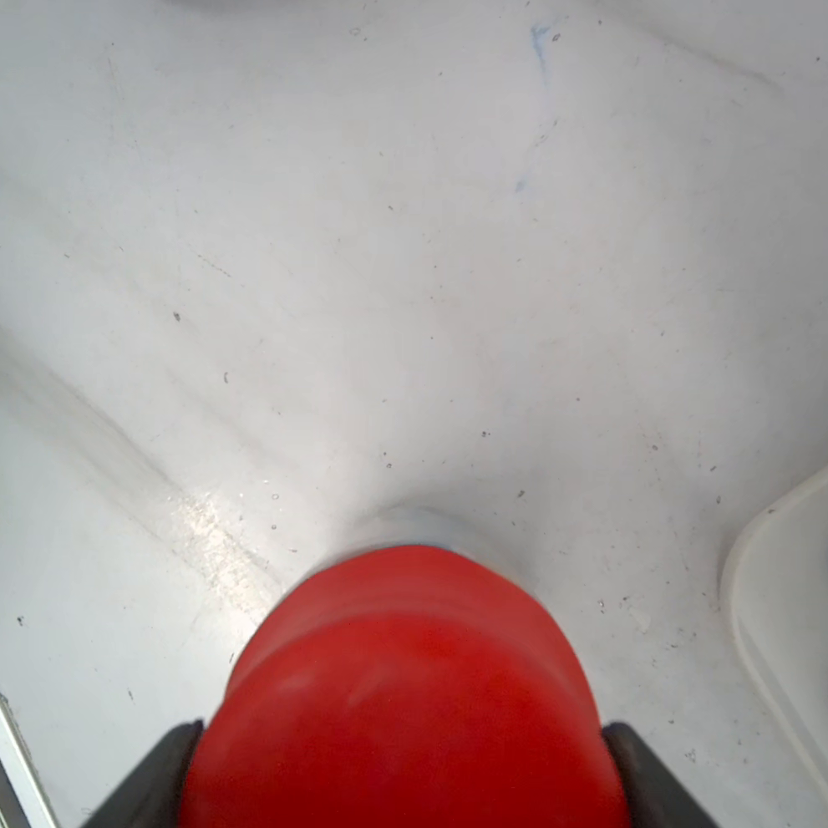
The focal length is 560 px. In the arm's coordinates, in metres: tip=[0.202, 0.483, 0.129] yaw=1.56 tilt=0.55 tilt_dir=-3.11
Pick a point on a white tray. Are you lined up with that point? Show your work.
White tray: pixel (809, 624)
Going straight down, the gripper lands at: (402, 754)
Error right in the picture ≈ 0.137 m
Error up in the picture ≈ -0.002 m
Picture right, in the arm's axes = (cos(yaw), sin(yaw)) = (cos(1.56), sin(1.56)) = (0.011, 1.000)
Picture up, in the arm's axes = (-sin(yaw), cos(yaw)) = (-1.000, 0.011)
Move = error right * picture right + error up * picture up = 0.137 * (0.011, 1.000) + (-0.002) * (-1.000, 0.011) = (0.004, 0.137) m
Target = tip + move = (0.202, 0.483) + (0.004, 0.137) = (0.206, 0.620) m
Distance to move = sqrt(0.004^2 + 0.137^2) = 0.137 m
Lined up (within 0.02 m)? 0.137 >= 0.02, so no
